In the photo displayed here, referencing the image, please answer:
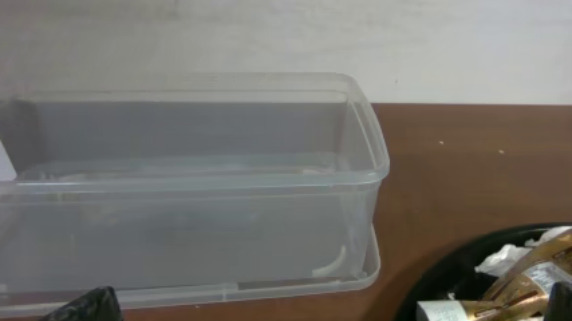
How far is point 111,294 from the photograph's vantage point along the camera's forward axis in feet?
0.323

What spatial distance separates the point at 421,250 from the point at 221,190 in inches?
7.25

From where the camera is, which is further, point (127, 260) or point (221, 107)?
point (221, 107)

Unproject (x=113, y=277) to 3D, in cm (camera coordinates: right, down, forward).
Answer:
(-11.9, 8.2, 31.9)

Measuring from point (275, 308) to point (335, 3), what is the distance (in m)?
0.404

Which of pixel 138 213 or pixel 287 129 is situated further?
pixel 287 129

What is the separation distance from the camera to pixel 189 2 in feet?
1.862

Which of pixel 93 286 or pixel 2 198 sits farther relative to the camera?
pixel 93 286

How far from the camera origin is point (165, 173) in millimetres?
469

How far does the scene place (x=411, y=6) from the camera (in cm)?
55.7

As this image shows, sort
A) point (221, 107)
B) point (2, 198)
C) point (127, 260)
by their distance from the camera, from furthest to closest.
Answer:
point (221, 107), point (127, 260), point (2, 198)

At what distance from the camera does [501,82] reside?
60.5cm

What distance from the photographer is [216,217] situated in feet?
0.948

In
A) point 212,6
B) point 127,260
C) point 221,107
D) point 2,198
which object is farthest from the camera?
point 212,6

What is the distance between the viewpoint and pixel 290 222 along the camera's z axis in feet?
0.964

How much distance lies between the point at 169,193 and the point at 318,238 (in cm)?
10.4

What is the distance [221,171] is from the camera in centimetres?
46.9

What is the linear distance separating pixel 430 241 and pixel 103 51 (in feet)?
1.597

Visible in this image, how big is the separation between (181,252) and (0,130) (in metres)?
0.227

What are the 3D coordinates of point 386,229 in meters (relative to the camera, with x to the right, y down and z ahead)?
(0.090, 0.061, 0.380)

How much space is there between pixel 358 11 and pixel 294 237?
373 mm

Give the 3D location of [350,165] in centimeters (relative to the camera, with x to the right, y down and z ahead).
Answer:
(5.8, 0.4, 38.5)

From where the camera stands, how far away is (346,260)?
320 millimetres
